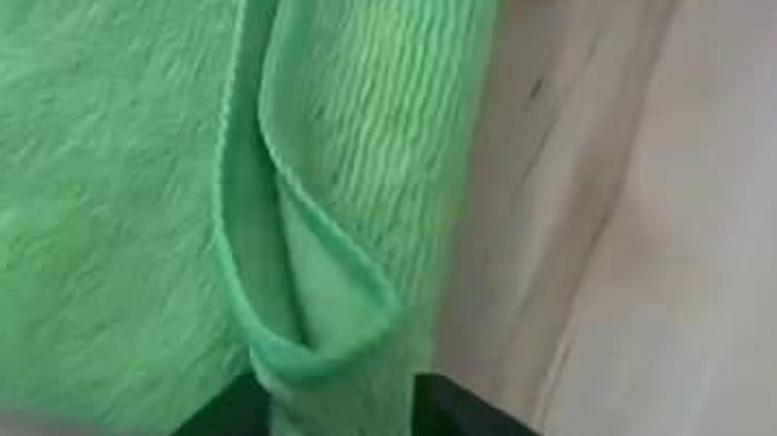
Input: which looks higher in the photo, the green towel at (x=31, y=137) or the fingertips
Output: the green towel at (x=31, y=137)
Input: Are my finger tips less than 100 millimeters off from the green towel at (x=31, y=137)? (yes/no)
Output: yes
